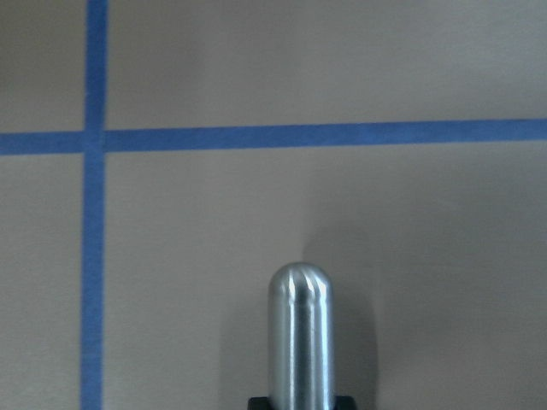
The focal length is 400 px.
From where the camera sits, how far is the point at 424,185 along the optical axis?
182 millimetres

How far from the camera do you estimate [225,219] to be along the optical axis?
0.589 ft

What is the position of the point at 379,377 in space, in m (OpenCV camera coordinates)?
(0.046, 0.075, 0.175)

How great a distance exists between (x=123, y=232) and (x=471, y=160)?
0.163 m

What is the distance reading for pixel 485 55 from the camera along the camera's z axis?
0.191m

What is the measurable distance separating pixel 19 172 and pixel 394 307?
18.1 cm

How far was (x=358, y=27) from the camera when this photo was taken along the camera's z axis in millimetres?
191

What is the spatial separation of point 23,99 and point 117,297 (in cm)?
10.3

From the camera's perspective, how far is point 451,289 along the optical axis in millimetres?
179

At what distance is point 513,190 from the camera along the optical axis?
0.183 metres

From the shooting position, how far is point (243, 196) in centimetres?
18.0

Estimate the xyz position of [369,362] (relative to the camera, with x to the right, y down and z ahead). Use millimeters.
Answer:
(42, 68, 175)

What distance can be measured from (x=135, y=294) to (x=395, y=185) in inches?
5.00

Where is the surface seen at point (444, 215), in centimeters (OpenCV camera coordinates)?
(7.8, 0.4, 18.1)

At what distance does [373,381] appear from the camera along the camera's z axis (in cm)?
17.5

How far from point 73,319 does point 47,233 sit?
40 mm

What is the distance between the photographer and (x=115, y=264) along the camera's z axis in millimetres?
178

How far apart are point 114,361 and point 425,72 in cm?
19.6
